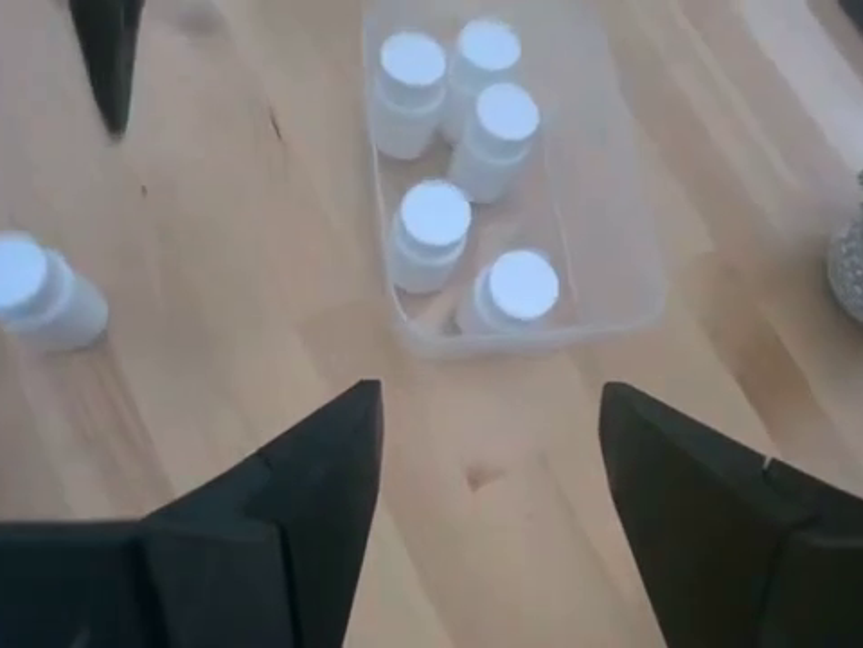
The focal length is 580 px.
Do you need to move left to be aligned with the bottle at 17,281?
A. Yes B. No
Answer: A.
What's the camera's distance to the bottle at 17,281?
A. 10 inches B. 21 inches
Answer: A.
